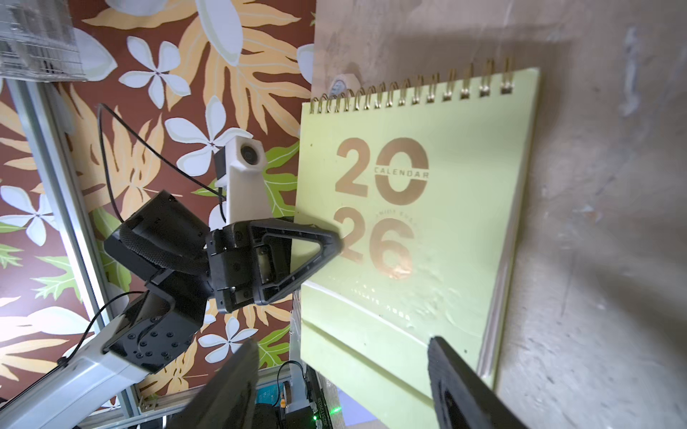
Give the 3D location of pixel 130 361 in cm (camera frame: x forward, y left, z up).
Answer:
(24.5, 21.6, -14.1)

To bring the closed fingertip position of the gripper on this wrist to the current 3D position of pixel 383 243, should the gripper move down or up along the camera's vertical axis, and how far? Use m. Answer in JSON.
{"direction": "up", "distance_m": 0.032}

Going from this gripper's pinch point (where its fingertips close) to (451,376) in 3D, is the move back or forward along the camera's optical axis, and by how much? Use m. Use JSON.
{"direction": "back", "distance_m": 0.021}

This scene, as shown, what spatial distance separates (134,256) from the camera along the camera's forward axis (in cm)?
22.5

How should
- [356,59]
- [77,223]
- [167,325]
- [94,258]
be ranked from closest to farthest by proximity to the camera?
1. [167,325]
2. [356,59]
3. [77,223]
4. [94,258]

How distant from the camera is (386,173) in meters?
0.15

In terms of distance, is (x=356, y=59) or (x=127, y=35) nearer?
(x=356, y=59)

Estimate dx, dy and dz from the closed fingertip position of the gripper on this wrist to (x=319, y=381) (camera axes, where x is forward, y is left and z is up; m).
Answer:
(0.368, 0.043, -0.251)

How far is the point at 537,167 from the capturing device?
0.11 meters

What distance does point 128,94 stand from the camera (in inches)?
15.74

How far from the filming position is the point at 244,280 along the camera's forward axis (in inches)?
8.24

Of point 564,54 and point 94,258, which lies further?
point 94,258

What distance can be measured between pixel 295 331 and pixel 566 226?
67.2 cm

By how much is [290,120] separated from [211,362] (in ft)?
2.14

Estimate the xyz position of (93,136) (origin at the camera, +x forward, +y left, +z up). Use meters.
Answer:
(0.404, 0.417, 0.122)

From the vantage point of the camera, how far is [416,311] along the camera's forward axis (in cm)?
14.7

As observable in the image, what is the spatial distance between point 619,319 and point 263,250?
213mm

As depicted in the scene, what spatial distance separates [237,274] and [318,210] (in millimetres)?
87

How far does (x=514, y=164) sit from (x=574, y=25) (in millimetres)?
51

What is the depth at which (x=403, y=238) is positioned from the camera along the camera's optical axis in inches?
5.89

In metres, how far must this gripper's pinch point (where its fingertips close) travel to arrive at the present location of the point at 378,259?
0.08

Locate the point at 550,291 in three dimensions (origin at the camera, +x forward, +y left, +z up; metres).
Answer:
(0.103, -0.090, -0.031)

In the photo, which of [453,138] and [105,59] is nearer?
[453,138]

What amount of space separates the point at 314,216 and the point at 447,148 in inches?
4.70

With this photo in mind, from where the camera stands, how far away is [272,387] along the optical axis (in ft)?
2.72

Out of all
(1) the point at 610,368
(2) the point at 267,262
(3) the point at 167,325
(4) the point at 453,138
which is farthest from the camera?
(3) the point at 167,325

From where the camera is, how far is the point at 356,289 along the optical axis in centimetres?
18.4
